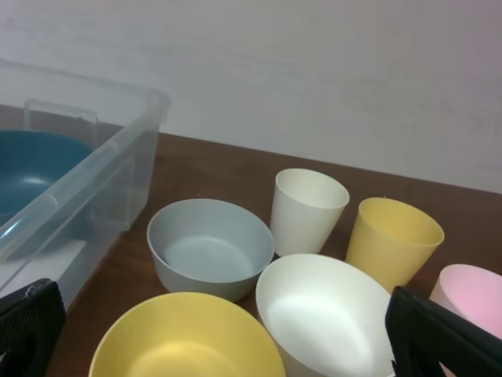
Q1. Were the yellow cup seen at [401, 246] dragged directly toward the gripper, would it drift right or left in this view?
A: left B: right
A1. A

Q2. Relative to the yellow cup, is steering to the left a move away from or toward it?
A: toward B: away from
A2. B

